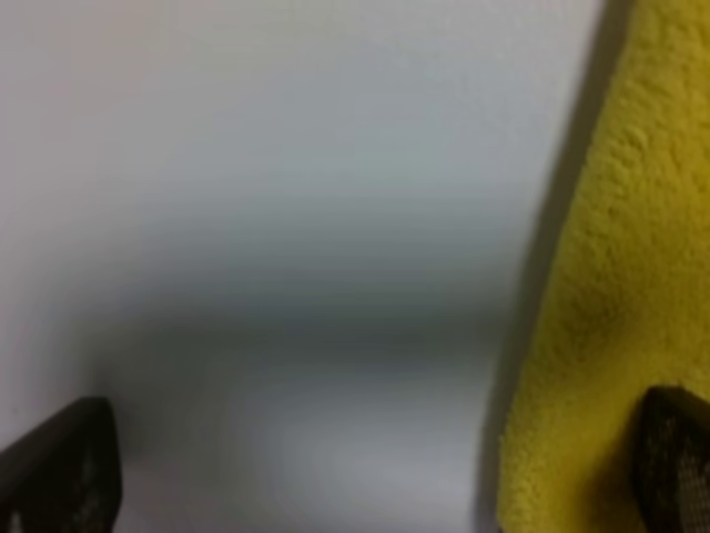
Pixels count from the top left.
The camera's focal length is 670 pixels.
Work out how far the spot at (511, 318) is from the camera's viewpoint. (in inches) ~4.5 in
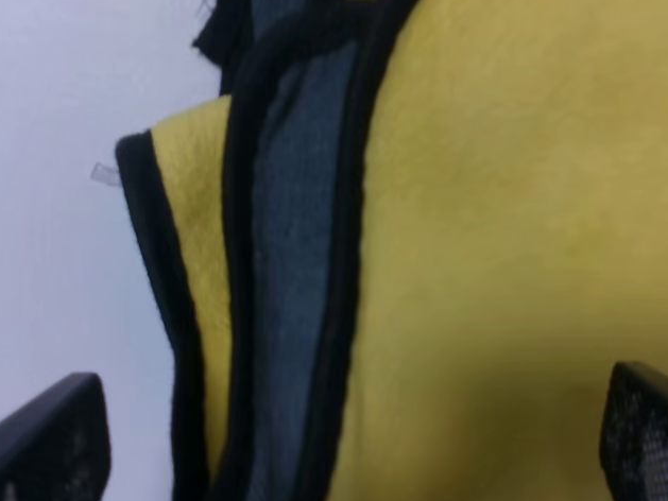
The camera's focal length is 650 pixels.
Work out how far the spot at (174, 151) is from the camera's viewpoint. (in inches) ~6.8 in
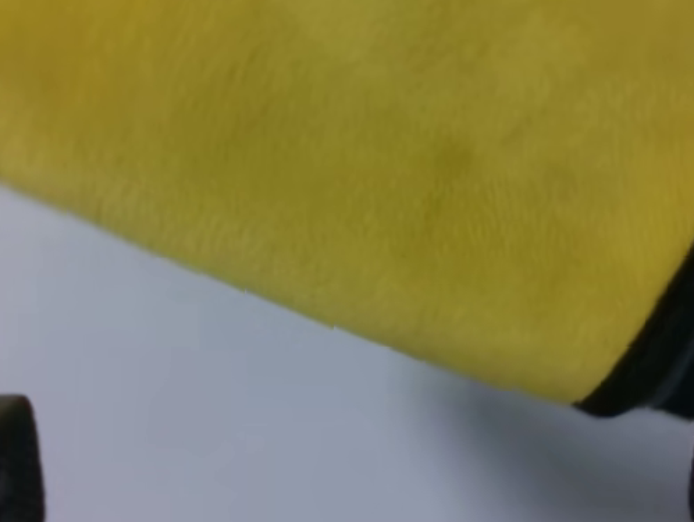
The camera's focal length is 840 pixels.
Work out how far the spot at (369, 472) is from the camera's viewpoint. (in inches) ~9.1 in
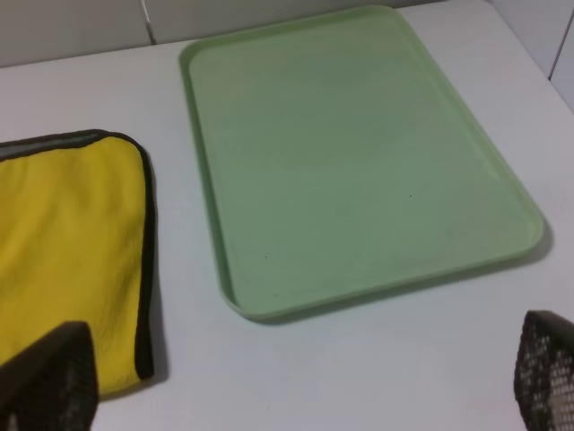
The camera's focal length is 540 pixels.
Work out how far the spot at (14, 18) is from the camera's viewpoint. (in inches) ~23.5 in
